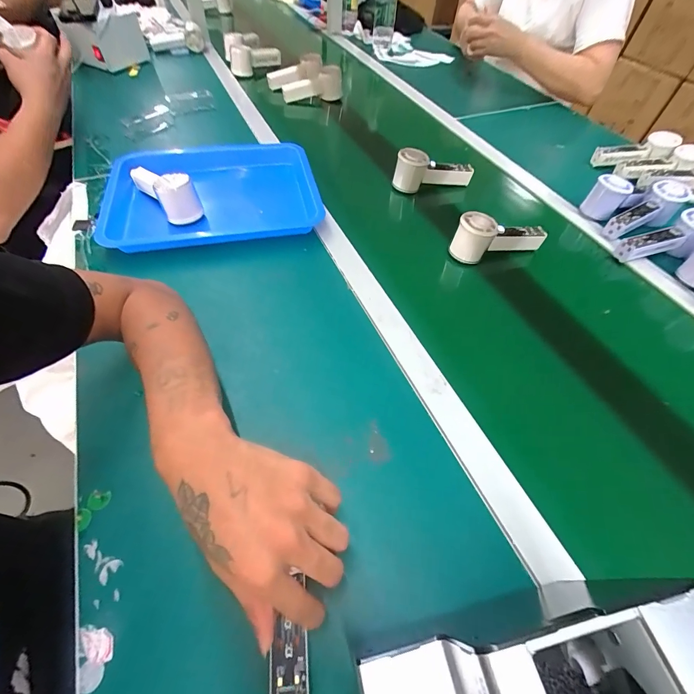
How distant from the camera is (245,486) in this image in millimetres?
229

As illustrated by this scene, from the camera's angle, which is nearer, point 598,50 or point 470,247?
point 470,247

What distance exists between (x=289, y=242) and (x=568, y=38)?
1065mm

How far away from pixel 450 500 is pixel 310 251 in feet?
1.307

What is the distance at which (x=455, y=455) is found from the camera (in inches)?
13.95

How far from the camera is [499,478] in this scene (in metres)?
0.349

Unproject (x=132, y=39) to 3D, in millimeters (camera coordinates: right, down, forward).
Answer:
(-618, -888, 990)

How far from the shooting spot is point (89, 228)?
0.552m

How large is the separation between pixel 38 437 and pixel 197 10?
137.1 cm

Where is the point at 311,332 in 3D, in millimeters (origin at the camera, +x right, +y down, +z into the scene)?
(-47, -20, 451)

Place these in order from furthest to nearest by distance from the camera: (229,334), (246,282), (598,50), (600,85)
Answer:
(600,85) → (598,50) → (246,282) → (229,334)

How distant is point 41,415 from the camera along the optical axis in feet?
2.409

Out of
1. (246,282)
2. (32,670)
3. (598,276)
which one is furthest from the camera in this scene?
(598,276)

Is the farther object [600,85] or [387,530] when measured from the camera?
[600,85]

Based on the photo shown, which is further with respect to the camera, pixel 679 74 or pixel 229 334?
pixel 679 74

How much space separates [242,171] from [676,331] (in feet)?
2.688

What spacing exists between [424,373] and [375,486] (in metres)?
0.145

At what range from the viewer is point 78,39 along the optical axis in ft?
3.047

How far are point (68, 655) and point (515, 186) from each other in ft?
2.992

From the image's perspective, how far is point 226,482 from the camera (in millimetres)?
227

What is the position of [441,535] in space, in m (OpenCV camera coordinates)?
(0.088, 0.175, 0.319)

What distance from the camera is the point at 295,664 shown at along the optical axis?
232 millimetres

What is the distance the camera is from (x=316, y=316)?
1.543ft
